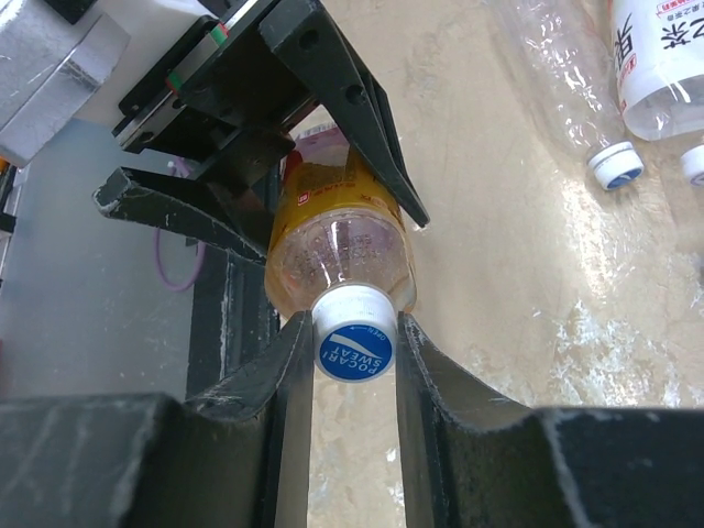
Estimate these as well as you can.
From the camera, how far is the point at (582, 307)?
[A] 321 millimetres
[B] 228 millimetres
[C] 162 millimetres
A
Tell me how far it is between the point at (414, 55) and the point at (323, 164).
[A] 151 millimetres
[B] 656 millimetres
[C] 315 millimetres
C
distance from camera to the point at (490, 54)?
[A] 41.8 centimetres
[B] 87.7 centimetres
A
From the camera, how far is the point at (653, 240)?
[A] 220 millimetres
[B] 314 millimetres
B
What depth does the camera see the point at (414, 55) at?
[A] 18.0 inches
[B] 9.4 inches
A
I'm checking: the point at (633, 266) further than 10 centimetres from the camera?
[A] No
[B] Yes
B
